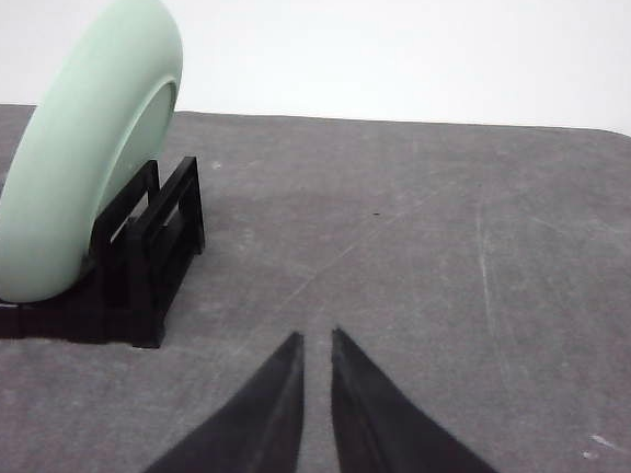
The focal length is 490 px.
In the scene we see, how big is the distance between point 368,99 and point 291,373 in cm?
64.3

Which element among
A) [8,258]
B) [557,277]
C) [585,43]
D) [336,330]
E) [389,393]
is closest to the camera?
[389,393]

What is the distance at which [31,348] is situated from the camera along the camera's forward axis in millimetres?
297

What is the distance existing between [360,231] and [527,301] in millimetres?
145

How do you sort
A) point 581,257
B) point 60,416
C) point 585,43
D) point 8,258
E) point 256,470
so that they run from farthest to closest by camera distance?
1. point 585,43
2. point 581,257
3. point 60,416
4. point 8,258
5. point 256,470

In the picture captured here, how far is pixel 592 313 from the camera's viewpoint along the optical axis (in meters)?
0.345

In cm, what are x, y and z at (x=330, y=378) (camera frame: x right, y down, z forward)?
(0.8, 8.1, 28.6)

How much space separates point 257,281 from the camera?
1.194 feet

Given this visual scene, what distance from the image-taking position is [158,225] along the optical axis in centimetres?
29.3

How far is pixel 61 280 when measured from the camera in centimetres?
26.9

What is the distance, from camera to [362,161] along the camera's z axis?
1.877 feet

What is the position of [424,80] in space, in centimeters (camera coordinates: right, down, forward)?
(15.1, -21.7, 68.5)

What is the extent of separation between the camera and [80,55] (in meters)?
0.220

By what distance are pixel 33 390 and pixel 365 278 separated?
0.725ft

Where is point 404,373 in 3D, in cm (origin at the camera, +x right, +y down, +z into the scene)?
(5.2, 8.0, 29.1)

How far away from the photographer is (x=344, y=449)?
0.327ft

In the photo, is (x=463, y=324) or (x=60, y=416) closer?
(x=60, y=416)

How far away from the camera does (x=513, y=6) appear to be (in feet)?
2.089

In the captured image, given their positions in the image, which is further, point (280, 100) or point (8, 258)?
point (280, 100)

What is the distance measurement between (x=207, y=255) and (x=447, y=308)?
18.6 cm

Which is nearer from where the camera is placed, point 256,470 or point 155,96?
point 256,470

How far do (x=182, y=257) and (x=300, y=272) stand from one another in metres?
0.087

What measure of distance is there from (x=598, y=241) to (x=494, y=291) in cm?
13.8
